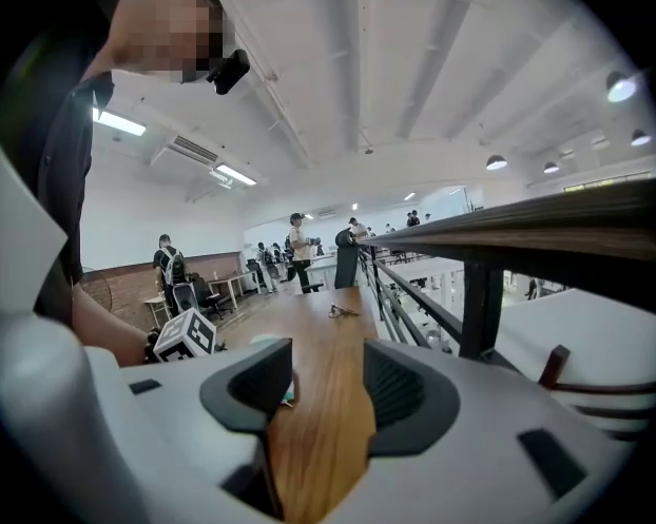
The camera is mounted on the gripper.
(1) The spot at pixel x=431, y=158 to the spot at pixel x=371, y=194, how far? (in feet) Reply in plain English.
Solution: Straight line: 6.6 ft.
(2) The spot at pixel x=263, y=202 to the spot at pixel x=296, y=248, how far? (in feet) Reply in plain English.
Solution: Straight line: 9.2 ft.
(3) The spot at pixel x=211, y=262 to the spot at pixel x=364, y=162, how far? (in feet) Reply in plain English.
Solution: Straight line: 15.4 ft.
